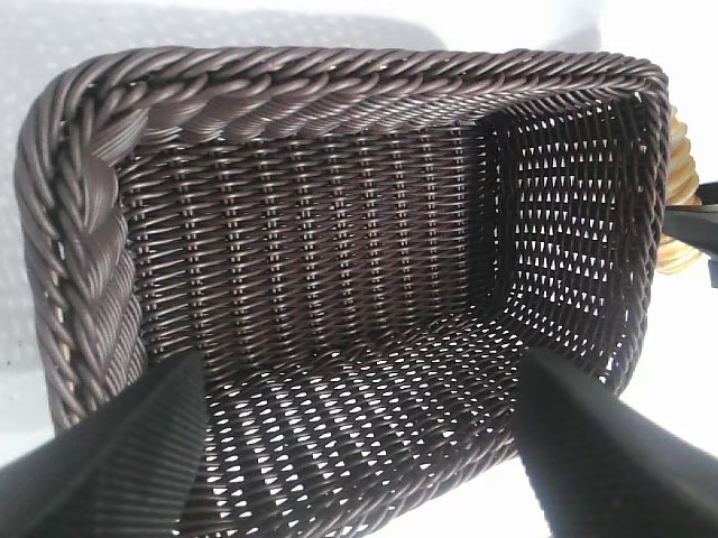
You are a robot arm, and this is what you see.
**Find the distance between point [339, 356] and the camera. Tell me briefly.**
Around 0.334 meters.

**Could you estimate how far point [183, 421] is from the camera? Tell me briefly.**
That's 0.103 meters.

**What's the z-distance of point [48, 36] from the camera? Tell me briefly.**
Approximately 0.250 meters.

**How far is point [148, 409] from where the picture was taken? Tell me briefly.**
0.090 meters or so.

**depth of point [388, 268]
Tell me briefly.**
Estimated at 0.347 meters.

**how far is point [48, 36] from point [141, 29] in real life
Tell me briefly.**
That's roughly 0.039 meters.

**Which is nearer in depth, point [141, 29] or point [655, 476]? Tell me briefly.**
It's point [655, 476].

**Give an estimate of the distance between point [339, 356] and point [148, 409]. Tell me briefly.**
It comes to 0.247 meters.

